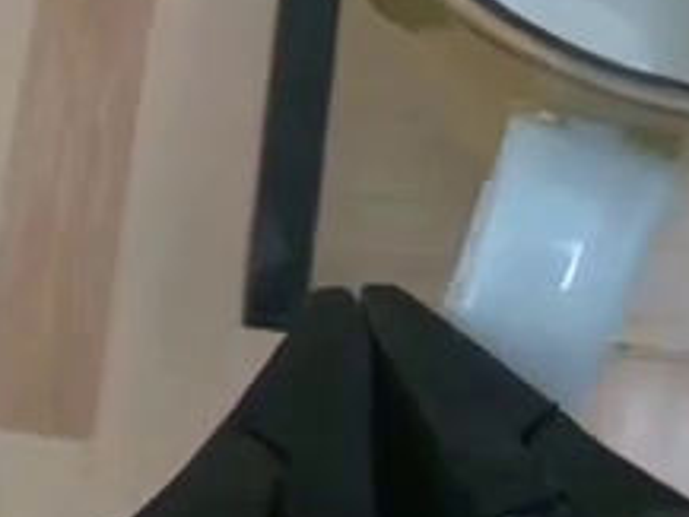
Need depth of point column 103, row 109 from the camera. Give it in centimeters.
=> 36.7 cm
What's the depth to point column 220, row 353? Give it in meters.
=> 0.356 m
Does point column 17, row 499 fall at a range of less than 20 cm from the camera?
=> nope
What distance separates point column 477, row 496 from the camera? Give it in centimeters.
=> 6.8 cm
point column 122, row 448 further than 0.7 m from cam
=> nope
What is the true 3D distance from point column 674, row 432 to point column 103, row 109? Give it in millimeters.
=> 221 mm
